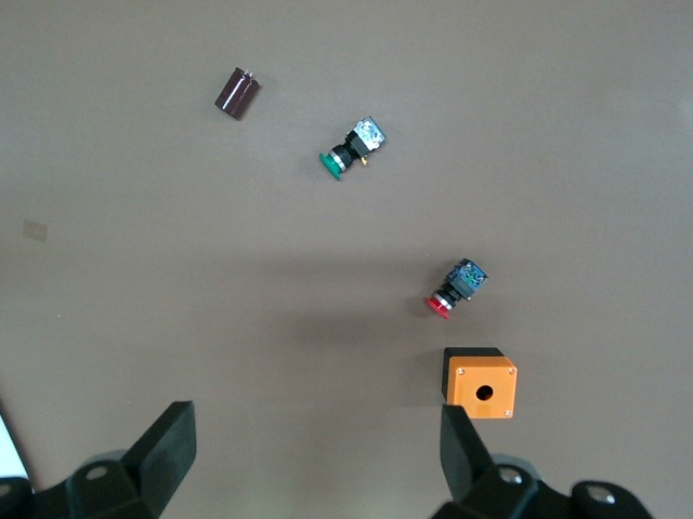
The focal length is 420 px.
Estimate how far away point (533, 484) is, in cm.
10.2
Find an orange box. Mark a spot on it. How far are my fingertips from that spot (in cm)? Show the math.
Where the fingertips would meet: pixel (321, 413), depth ≈ 16.4 cm
Orange box: pixel (480, 377), depth ≈ 52.5 cm
Ahead = object depth - fingertip depth = 52.5 - 16.4 = 36.1 cm
Right of the fingertips ≈ 17.5 cm
Down from the fingertips ≈ 8.7 cm
Straight-line distance = √(ahead² + right² + down²) = √(36.1² + 17.5² + 8.7²) = 41.1 cm
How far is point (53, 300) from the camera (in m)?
0.558
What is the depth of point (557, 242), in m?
0.553
